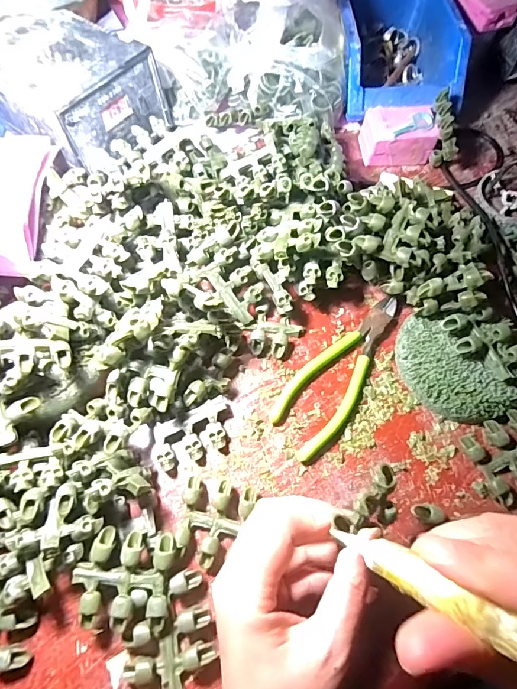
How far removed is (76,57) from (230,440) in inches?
14.37

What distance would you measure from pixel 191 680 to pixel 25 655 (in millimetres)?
107

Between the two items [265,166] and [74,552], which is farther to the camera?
[265,166]

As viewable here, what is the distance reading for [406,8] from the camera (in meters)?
0.49

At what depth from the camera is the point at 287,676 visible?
192 millimetres

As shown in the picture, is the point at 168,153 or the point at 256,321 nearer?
the point at 256,321

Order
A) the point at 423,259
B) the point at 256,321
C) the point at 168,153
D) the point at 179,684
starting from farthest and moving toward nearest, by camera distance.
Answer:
the point at 168,153
the point at 256,321
the point at 423,259
the point at 179,684

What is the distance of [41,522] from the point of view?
0.876 feet

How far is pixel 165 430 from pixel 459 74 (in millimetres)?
453

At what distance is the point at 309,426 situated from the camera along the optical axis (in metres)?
0.33

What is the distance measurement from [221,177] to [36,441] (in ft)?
0.95

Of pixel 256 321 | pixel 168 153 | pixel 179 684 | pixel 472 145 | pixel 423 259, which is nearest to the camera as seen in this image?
pixel 179 684

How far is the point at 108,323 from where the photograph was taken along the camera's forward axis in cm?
31.9

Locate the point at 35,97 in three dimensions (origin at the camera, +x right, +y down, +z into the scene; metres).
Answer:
(-0.188, -0.209, 0.348)

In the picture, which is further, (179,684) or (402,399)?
(402,399)

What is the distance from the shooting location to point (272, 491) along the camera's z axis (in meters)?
0.31

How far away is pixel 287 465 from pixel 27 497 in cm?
17.9

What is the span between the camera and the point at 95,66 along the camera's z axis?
14.22 inches

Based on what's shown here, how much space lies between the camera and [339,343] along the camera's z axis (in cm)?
35.5

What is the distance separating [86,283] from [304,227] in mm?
173

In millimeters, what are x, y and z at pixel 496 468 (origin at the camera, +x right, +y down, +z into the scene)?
(182, 95, 315)

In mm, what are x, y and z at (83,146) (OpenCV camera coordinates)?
(-159, -181, 376)

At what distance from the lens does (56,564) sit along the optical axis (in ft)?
0.86
